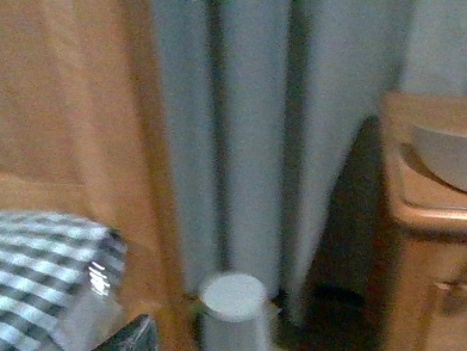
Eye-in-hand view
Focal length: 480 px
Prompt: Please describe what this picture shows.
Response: The picture is a blurry indoor view of a greyish-blue curtain between wooden furniture, with a black-and-white checked fabric item on the left, a pale cylindrical object at the bottom, and a rounded grey object on top of the wooden furniture on the right.

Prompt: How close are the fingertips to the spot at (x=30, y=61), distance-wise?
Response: approx. 371 mm

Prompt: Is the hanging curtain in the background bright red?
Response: No, it is greyish blue.

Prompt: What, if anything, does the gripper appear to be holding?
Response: Nothing that can be seen.

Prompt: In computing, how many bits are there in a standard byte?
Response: Eight bits.

